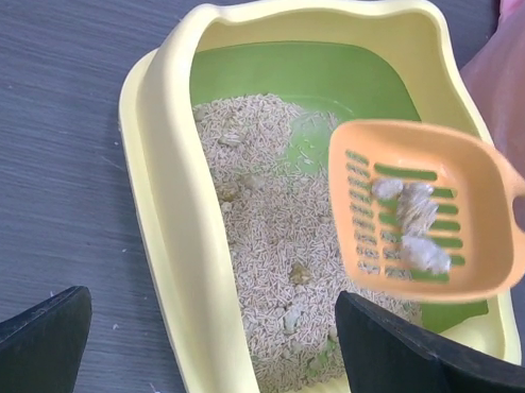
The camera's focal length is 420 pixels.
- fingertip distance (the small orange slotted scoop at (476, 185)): 190 millimeters
